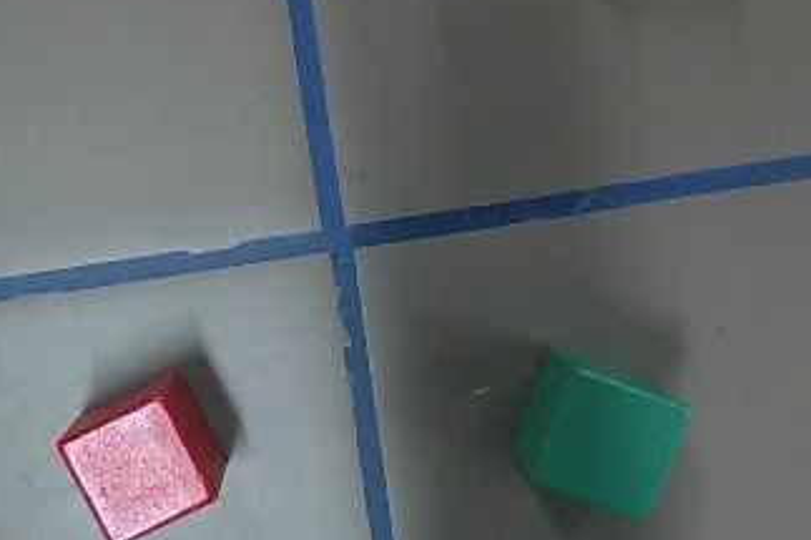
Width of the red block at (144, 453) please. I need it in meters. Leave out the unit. 0.059
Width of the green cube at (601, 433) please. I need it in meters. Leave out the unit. 0.059
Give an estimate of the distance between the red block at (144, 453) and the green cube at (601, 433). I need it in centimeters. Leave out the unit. 18.1
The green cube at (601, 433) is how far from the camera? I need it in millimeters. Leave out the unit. 460
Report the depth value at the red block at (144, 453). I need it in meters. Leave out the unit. 0.461
